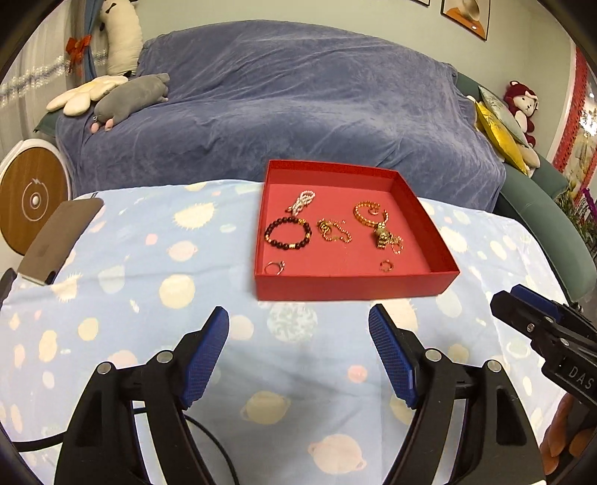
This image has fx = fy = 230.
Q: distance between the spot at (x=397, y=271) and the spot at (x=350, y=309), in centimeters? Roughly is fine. 9 centimeters.
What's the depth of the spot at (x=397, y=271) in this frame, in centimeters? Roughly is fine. 29 centimeters.
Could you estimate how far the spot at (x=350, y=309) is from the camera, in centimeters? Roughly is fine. 25 centimeters.
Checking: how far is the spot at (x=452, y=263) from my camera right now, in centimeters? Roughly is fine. 24 centimeters.
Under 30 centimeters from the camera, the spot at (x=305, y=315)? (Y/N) Y.
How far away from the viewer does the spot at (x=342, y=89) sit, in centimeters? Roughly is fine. 91 centimeters.
